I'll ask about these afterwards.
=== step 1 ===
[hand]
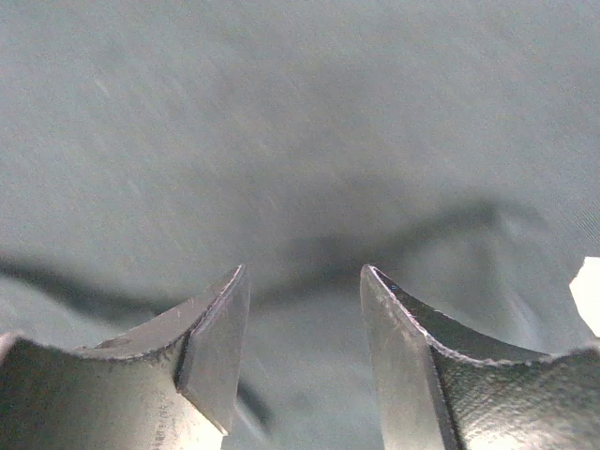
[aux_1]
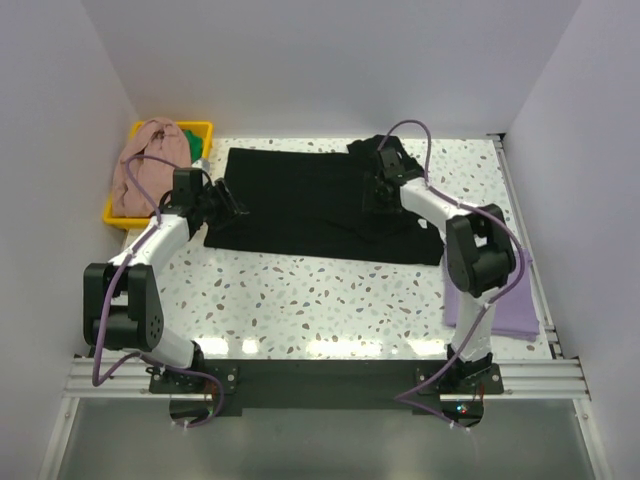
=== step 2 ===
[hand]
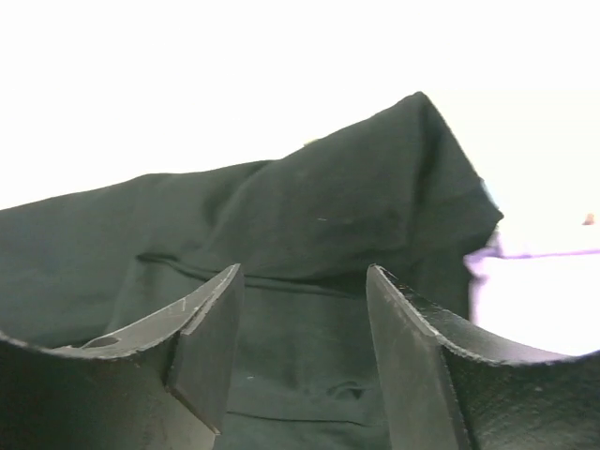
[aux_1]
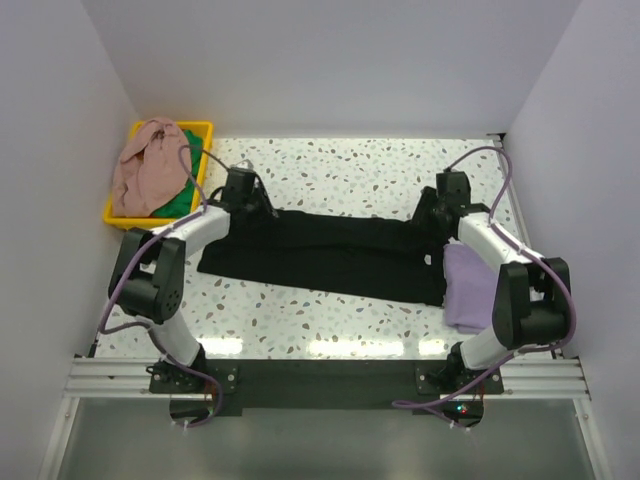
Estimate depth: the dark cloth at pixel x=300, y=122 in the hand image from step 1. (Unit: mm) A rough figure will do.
The depth is 165mm.
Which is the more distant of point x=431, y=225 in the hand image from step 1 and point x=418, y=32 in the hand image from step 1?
Point x=431, y=225 in the hand image from step 1 is deeper.
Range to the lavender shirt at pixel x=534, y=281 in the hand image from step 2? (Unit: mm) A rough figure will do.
Its depth is about 171mm.
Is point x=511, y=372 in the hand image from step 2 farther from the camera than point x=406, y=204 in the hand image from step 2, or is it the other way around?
Point x=406, y=204 in the hand image from step 2 is the more distant one.
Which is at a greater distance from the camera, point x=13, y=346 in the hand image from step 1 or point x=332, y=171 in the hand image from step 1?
point x=332, y=171 in the hand image from step 1
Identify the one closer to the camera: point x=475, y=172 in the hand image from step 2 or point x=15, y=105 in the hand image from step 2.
It looks like point x=475, y=172 in the hand image from step 2 is nearer.
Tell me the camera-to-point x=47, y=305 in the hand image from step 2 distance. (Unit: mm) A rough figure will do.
Approximately 269mm.
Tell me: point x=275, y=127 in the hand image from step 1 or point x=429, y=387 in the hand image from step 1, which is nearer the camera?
Point x=429, y=387 in the hand image from step 1 is the nearer one.
